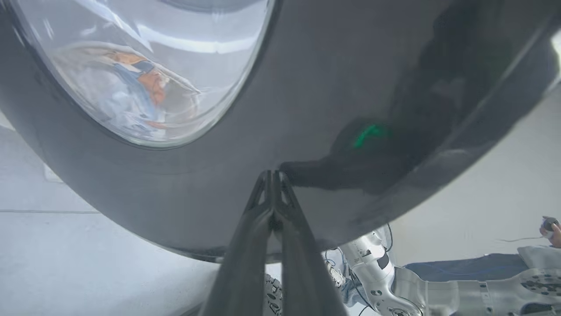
The distance between the lens and the spot at (71, 277) is 43.6 centimeters.
Between the spot at (161, 255) and the spot at (45, 220), the more distant from the lens is the spot at (161, 255).
Of the spot at (57, 294) and the spot at (456, 300), the more remote from the camera is the spot at (57, 294).
The actual distance between the spot at (174, 281) and the spot at (71, 277) is close to 24.7 centimeters.
Seen from the camera, the spot at (40, 238) lies at a depth of 41.1 centimeters.
